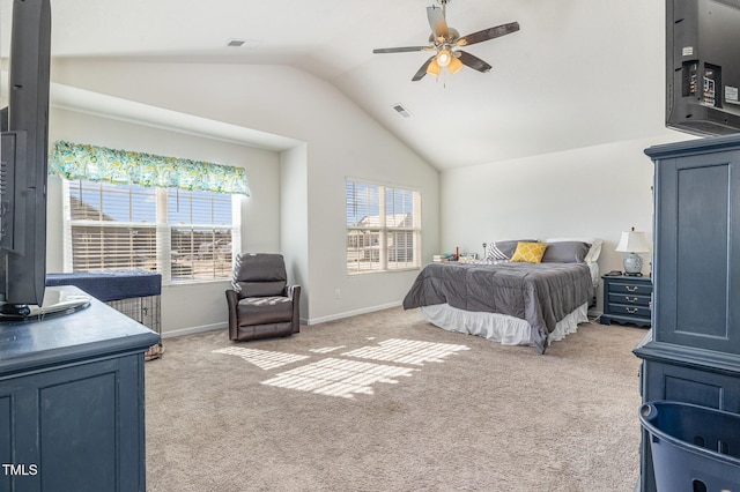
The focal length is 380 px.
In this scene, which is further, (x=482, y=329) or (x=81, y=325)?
(x=482, y=329)

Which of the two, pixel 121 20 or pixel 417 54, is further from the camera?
pixel 417 54

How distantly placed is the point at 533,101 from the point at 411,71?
1.54 metres

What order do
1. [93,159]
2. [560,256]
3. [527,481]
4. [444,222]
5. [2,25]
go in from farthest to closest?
[444,222] > [560,256] > [93,159] > [2,25] > [527,481]

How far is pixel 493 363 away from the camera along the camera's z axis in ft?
10.9

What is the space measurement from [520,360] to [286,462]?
231cm

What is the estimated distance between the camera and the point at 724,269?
3.44ft

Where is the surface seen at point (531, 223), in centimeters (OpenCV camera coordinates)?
(249, -35, 588)

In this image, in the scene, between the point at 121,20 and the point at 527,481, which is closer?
the point at 527,481

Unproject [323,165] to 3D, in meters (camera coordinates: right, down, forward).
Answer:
(-0.63, -1.07, 5.09)

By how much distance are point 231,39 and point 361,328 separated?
3342 millimetres

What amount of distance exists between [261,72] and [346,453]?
13.6 feet

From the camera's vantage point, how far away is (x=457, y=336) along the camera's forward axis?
4.22 m

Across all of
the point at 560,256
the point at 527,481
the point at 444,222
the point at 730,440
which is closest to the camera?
the point at 730,440

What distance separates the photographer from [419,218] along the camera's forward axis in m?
6.64

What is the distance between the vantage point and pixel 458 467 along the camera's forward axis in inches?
71.4

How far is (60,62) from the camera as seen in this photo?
10.4 ft

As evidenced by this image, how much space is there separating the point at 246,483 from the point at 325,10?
11.7ft

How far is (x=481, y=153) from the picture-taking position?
6094 mm

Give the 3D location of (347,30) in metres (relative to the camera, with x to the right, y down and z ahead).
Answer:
(-0.23, -2.20, 3.89)

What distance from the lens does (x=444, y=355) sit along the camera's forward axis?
3561 millimetres

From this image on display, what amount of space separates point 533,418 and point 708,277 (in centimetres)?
155

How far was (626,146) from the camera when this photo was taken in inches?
197
